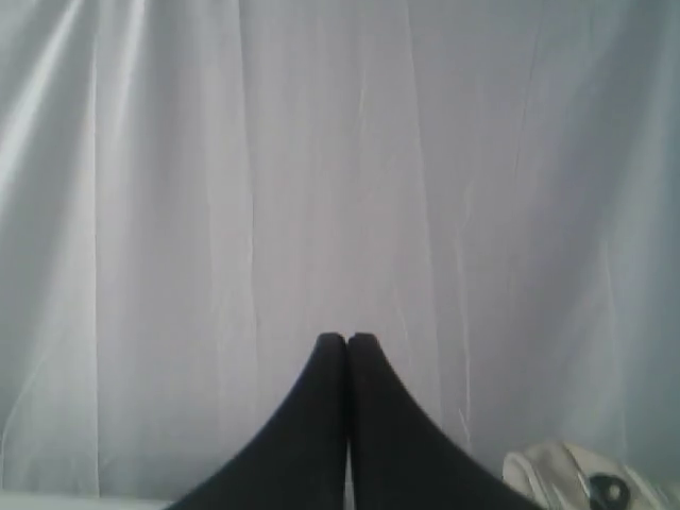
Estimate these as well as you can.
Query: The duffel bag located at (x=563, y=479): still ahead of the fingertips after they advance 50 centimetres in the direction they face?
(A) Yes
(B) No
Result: (B) No
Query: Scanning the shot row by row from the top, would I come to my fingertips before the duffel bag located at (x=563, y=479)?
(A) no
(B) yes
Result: (B) yes
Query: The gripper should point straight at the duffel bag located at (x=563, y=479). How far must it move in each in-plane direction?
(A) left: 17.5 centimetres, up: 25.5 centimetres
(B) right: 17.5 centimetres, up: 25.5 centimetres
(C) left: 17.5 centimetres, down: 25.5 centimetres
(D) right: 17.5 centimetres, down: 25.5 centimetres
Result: (D) right: 17.5 centimetres, down: 25.5 centimetres
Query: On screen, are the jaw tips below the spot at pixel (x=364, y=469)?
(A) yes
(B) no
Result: (B) no
